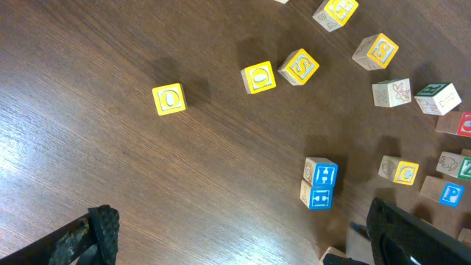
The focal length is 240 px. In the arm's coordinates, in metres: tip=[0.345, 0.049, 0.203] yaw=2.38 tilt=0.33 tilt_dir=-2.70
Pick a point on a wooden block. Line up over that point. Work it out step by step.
Wooden block: at (377, 50)
Where the gripper would land: (215, 135)
Gap right in the picture ~ 0.190 m
Gap up in the picture ~ 0.105 m
Picture right, in the arm's axes = (cos(yaw), sin(yaw)) = (cos(2.38), sin(2.38)) = (-0.724, 0.690)
Picture up, in the arm's axes = (-sin(yaw), cos(yaw)) = (-0.690, -0.724)
Move = gap right * picture right + gap up * picture up = 0.190 * (-0.724, 0.690) + 0.105 * (-0.690, -0.724) = (-0.210, 0.055) m
Goal = tip + move = (0.345, 0.049) + (-0.210, 0.055) = (0.135, 0.104) m
Distance to move = sqrt((-0.210)**2 + 0.055**2) = 0.217 m
Lined up to begin with (within 0.02 m)? 0.217 >= 0.02, so no
